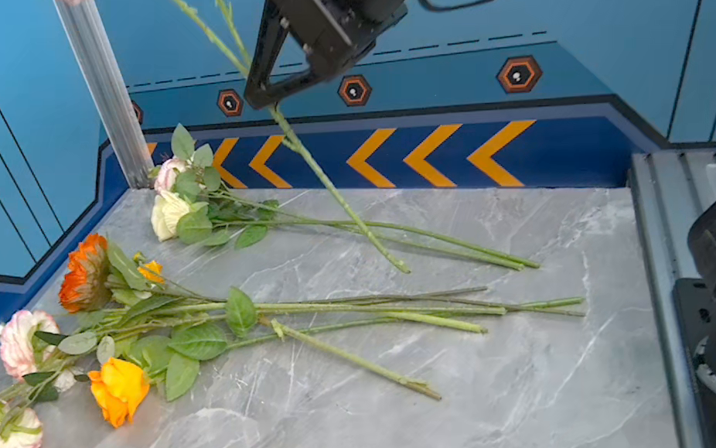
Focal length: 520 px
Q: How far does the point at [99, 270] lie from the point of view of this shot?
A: Around 537 mm
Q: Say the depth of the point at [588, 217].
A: Around 663 mm
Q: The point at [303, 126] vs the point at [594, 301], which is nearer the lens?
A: The point at [594, 301]
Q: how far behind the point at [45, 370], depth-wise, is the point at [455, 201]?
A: Around 233 mm
